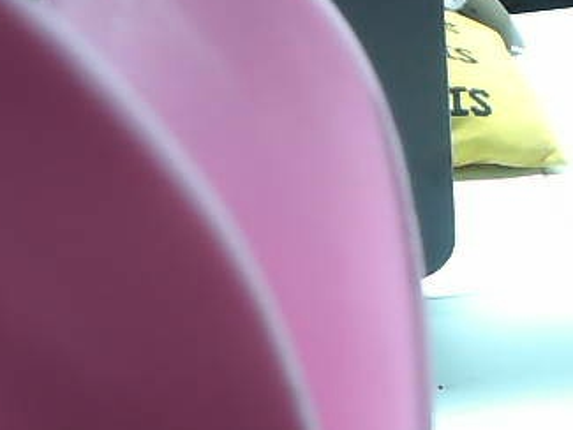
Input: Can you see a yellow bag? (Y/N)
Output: Y
